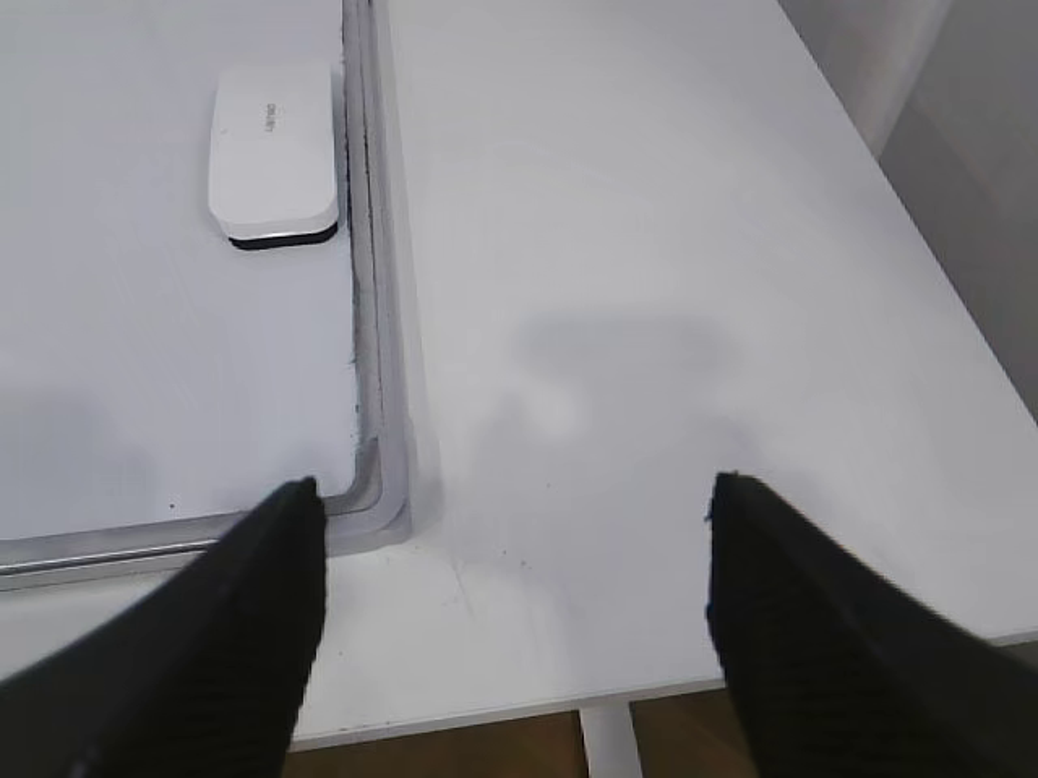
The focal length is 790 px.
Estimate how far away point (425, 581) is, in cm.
31.9
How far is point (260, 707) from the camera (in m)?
0.094
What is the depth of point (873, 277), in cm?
41.7
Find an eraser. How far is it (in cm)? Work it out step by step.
Position in the image: (274, 153)
Edge pixels: (210, 154), (339, 154)
Size in the image = 339 - 210 = 129 px
Actual size ~ 6.4 cm
Distance from the camera = focal length * actual size / size in the image = 790 * 6.4 / 129 = 39.2 cm
